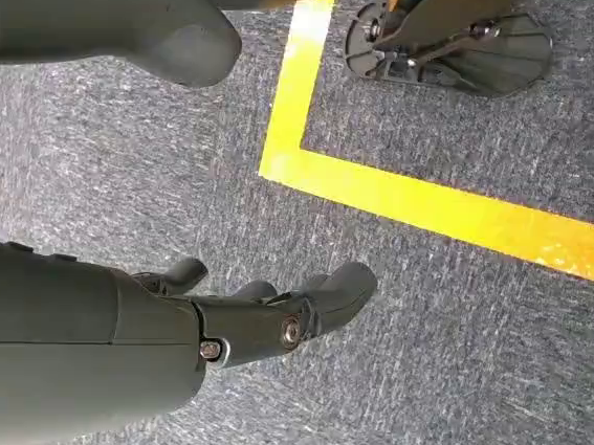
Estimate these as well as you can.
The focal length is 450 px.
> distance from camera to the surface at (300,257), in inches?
27.6 in.
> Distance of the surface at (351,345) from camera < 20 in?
Nope.
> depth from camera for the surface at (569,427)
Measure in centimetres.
56.1 cm.
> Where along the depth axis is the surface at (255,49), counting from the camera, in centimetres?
70.1 cm.
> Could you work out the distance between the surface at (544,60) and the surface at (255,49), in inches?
15.4 in.
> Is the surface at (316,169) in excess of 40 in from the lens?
Nope.
